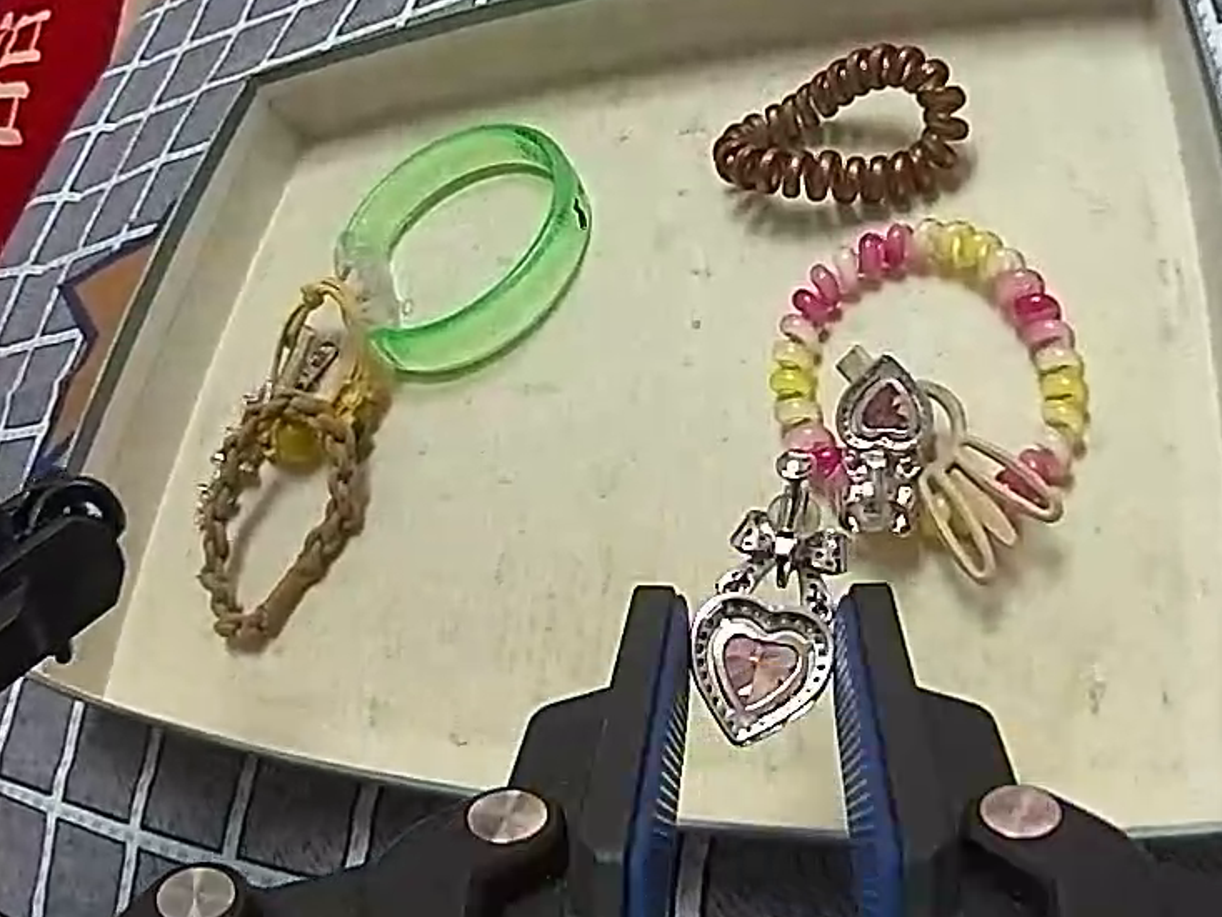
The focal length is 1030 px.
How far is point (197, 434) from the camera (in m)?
0.28
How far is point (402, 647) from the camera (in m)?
0.21
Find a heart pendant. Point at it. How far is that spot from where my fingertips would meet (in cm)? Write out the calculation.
Where the fingertips would meet: at (760, 647), depth ≈ 12.9 cm
Heart pendant: at (757, 657), depth ≈ 12.7 cm
Forward = object depth - fingertip depth = 12.7 - 12.9 = -0.2 cm
Right of the fingertips ≈ 0.0 cm
Down from the fingertips ≈ 0.1 cm
Total distance = sqrt(forward^2 + right^2 + down^2) = sqrt((-0.2)^2 + 0.0^2 + 0.1^2) = 0.2 cm
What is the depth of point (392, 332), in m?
0.24
